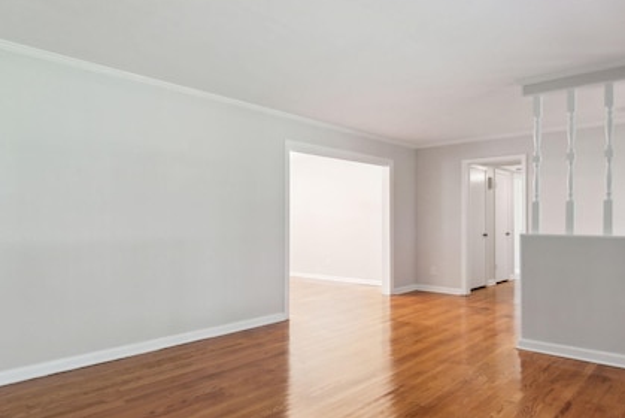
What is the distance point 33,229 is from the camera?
11.5ft

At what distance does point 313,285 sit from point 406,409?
5428 millimetres

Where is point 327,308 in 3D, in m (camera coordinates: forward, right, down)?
(6.09, 0.22, 1.37)

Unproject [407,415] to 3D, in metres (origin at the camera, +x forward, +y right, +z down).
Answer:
(2.68, 0.59, 1.27)

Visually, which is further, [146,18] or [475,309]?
[475,309]

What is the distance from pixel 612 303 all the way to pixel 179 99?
14.3ft

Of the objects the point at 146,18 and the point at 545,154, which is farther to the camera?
the point at 545,154

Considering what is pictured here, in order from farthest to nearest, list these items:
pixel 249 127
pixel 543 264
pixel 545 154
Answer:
pixel 545 154 > pixel 249 127 > pixel 543 264

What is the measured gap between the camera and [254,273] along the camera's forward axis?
200 inches

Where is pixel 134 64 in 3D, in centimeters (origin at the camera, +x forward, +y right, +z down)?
(382, -148, -121)

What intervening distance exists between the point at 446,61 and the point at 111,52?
2669mm

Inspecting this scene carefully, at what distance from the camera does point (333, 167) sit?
28.3 feet

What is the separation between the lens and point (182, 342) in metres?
4.40

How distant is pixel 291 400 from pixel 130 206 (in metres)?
2.27

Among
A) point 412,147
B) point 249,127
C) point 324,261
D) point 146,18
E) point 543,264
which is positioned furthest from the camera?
point 324,261

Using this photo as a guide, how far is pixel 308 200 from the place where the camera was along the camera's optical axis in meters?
9.09

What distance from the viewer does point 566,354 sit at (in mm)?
3818

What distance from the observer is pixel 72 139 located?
372 cm

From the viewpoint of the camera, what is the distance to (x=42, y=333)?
3536 millimetres

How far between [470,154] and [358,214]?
2.36 m

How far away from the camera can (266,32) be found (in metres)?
3.09

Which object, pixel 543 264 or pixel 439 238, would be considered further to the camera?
pixel 439 238

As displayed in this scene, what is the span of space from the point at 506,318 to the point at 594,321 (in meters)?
1.64
